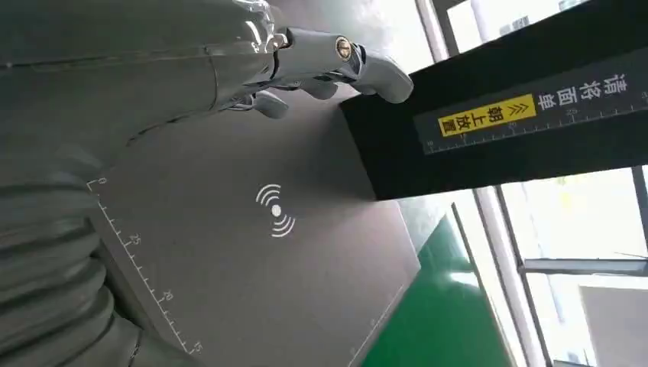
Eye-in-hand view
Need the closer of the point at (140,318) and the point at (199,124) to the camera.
The point at (140,318).
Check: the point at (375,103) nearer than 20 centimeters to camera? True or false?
False.
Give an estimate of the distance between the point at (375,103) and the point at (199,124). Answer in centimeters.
Approx. 21.2 centimeters.
